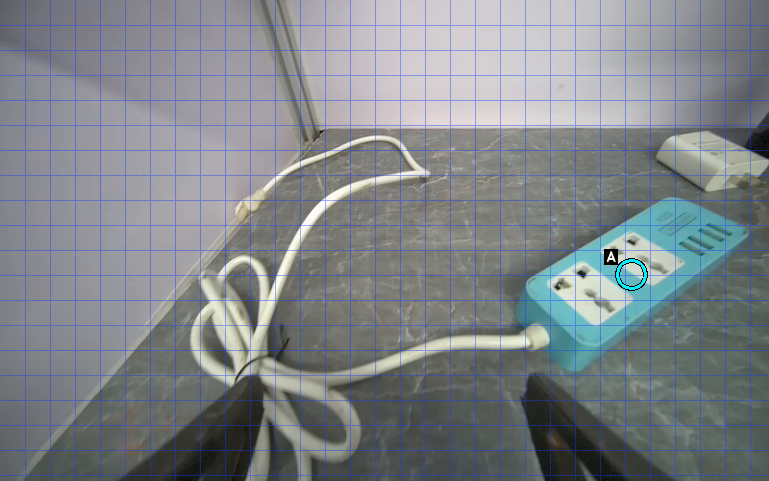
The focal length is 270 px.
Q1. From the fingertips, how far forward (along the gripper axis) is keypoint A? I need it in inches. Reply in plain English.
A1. 3.2 in along the approach axis.

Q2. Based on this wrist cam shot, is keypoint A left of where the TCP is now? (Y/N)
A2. N.

